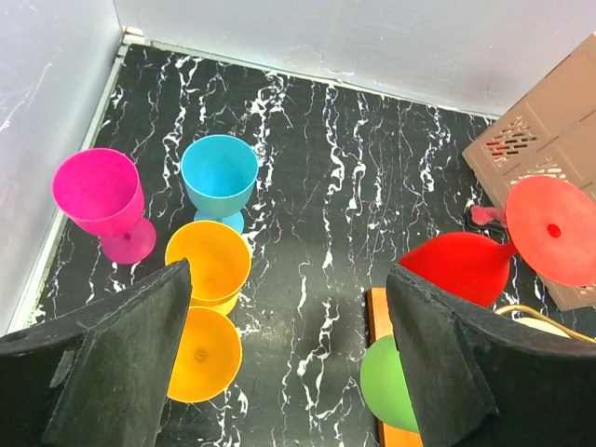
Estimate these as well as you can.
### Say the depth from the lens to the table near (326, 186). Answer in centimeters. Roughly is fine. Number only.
61

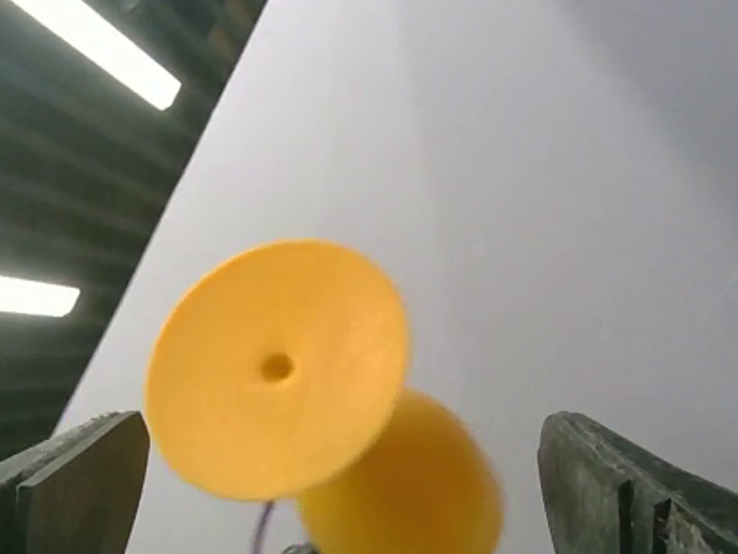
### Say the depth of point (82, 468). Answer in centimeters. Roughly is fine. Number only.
11

